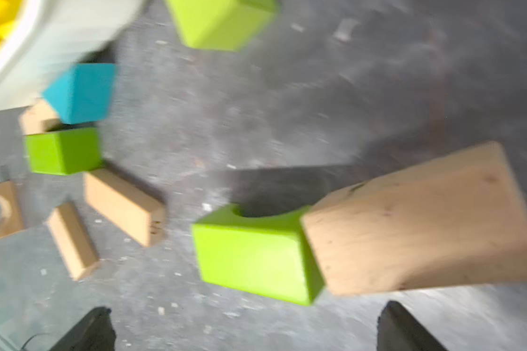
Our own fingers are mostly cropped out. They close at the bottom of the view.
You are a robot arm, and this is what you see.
Straight-line range from the fingertips to the green arch block at column 251, row 255: 0.04 m.
